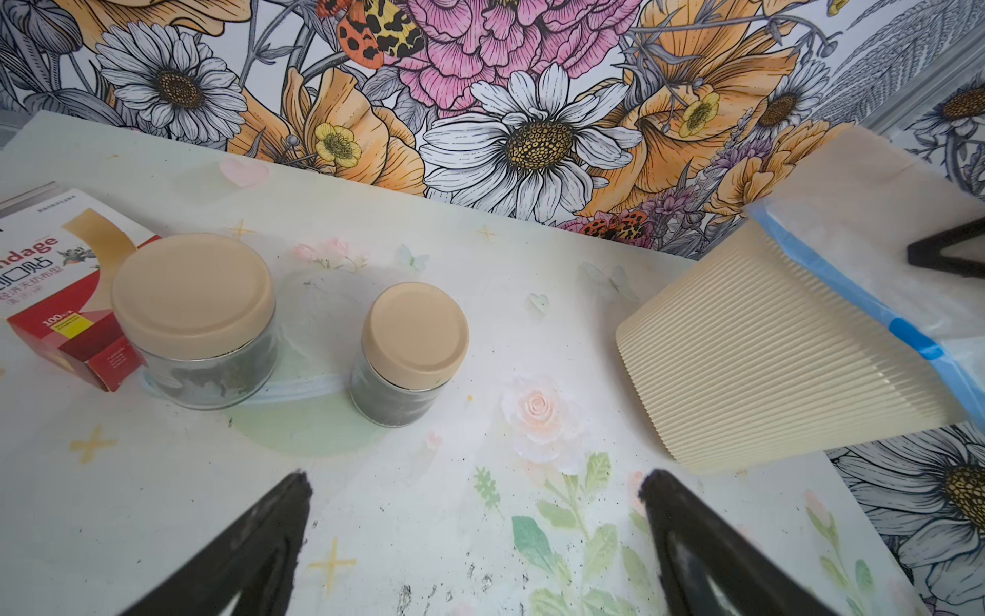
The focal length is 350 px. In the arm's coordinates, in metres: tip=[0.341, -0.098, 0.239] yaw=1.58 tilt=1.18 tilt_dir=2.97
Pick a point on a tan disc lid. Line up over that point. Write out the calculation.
Tan disc lid: pixel (415, 330)
Where the gripper would land: (361, 556)
Offset right in the image ≈ -0.001 m
Offset up in the image ≈ 0.127 m
Image right, in the arm's axes = (cos(yaw), sin(yaw)) = (cos(1.58), sin(1.58)) = (-0.009, 1.000)
Image up, in the arm's axes = (-sin(yaw), cos(yaw)) = (-1.000, -0.009)
Move = offset right * image right + offset up * image up = -0.001 * (-0.009, 1.000) + 0.127 * (-1.000, -0.009) = (-0.127, -0.002) m
Target = tip + move = (0.341, -0.098) + (-0.127, -0.002) = (0.214, -0.100) m
Length of the move = sqrt((-0.127)^2 + (-0.002)^2) = 0.127 m
Already lined up (within 0.02 m)? 0.127 >= 0.02, so no
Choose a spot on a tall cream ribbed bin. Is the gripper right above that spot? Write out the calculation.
Tall cream ribbed bin: pixel (767, 373)
Where the gripper would land: (361, 556)
Offset right in the image ≈ 0.328 m
Offset up in the image ≈ 0.132 m
Image right, in the arm's axes = (cos(yaw), sin(yaw)) = (cos(1.58), sin(1.58)) = (-0.009, 1.000)
Image up, in the arm's axes = (-sin(yaw), cos(yaw)) = (-1.000, -0.009)
Move = offset right * image right + offset up * image up = 0.328 * (-0.009, 1.000) + 0.132 * (-1.000, -0.009) = (-0.135, 0.327) m
Target = tip + move = (0.341, -0.098) + (-0.135, 0.327) = (0.206, 0.229) m
Length of the move = sqrt((-0.135)^2 + 0.327^2) = 0.354 m
Lined up (within 0.02 m)? 0.354 >= 0.02, so no
